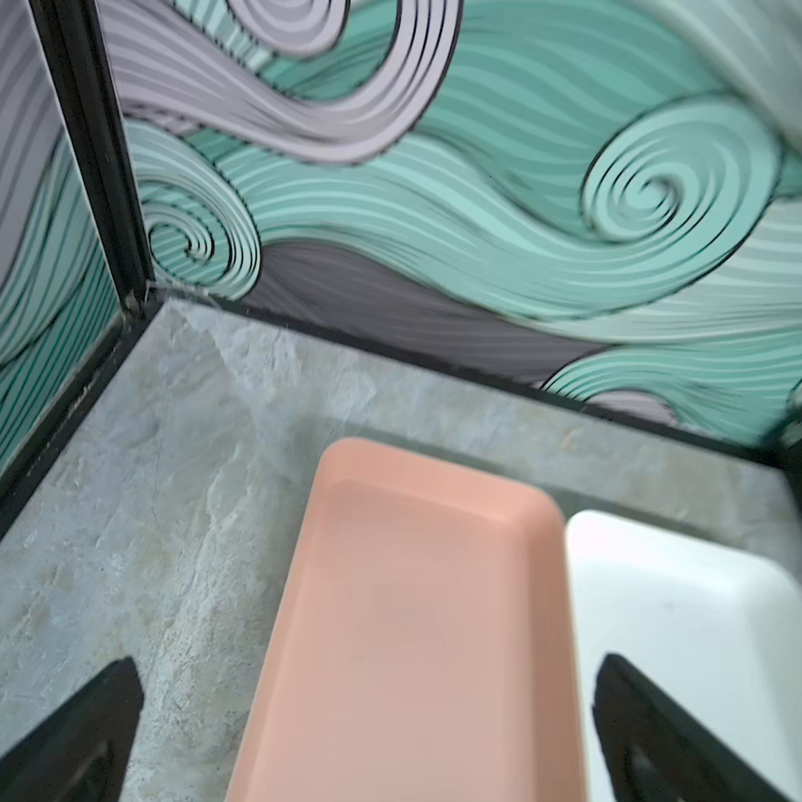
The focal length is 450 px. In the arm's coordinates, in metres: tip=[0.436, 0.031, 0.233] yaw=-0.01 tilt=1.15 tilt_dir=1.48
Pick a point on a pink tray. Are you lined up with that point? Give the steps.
Pink tray: pixel (417, 699)
Spot straight below the gripper: (298, 752)
Error right in the image ≈ 0.071 m
Error up in the image ≈ 0.027 m
Image right, in the arm's axes = (cos(yaw), sin(yaw)) = (cos(-0.01), sin(-0.01)) = (1.000, -0.010)
Image up, in the arm's axes = (-sin(yaw), cos(yaw)) = (0.010, 1.000)
Move = error right × image right + error up × image up = 0.071 × (1.000, -0.010) + 0.027 × (0.010, 1.000) = (0.071, 0.026) m
Goal = tip + move = (0.436, 0.031) + (0.071, 0.026) = (0.507, 0.057) m
Length of the move = √(0.071² + 0.026²) = 0.076 m
Lined up (within 0.02 m)? 0.076 ≥ 0.02, so no
